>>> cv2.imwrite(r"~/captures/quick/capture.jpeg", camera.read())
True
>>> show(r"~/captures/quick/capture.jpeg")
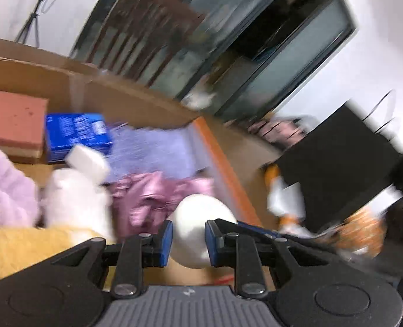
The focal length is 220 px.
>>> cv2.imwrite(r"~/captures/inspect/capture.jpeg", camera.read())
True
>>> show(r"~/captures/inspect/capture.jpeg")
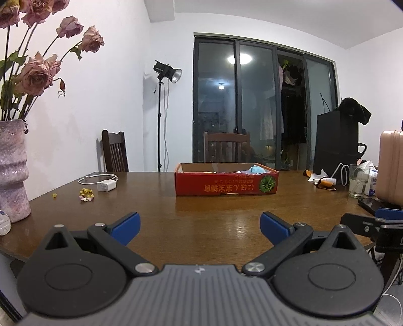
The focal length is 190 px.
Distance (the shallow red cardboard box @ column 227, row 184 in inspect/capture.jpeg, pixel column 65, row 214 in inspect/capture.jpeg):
460 mm
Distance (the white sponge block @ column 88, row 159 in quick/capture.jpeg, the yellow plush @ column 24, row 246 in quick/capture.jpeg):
114 mm
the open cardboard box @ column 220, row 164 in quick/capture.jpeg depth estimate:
287 mm
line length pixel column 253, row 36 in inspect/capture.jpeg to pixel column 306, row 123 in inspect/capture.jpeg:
1470 mm
